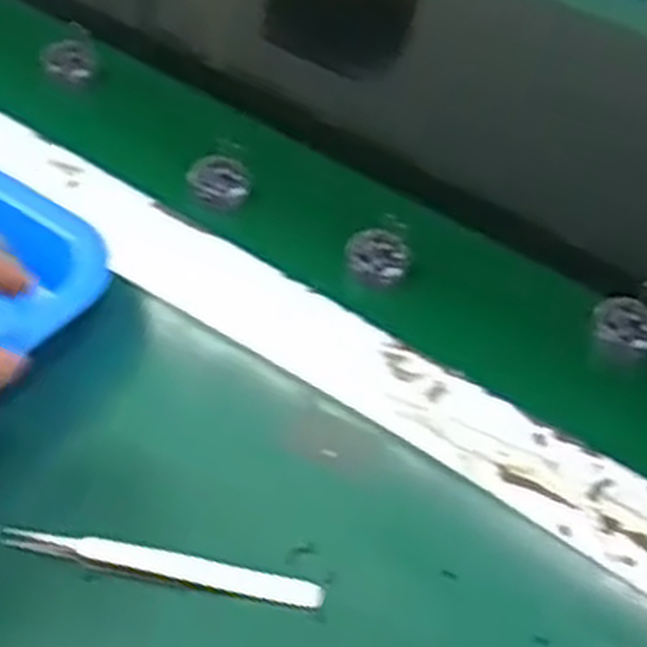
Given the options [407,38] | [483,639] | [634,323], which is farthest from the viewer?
[407,38]

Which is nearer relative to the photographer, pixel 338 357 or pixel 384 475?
pixel 384 475

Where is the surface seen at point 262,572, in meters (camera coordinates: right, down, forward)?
(-0.022, 0.090, 0.389)

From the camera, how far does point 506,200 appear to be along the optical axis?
1150mm

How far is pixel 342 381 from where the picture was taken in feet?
1.462

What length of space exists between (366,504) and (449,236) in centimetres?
27.5

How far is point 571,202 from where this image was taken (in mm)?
1127

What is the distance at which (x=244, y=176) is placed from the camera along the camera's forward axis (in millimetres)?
548

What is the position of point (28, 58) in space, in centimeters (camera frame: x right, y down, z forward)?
(-16.9, -15.1, 62.4)

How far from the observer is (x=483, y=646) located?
37.0 cm

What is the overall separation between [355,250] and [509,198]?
0.674 metres

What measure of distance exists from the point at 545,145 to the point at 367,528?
0.799 m

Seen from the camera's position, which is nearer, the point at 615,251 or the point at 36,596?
the point at 36,596

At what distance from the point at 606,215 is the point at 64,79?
0.672 m

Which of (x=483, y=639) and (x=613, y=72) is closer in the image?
(x=483, y=639)

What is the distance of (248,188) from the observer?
54.5 cm

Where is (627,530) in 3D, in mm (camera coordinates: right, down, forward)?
(115, 78, 405)

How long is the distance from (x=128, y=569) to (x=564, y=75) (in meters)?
0.850

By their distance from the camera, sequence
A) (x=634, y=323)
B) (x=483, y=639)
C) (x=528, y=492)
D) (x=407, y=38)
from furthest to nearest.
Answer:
(x=407, y=38) → (x=634, y=323) → (x=528, y=492) → (x=483, y=639)

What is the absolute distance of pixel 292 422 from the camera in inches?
16.76

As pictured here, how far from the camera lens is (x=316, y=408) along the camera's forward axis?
42.8cm

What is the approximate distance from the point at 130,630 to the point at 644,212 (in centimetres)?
86.0

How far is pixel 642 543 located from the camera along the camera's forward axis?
0.401 meters
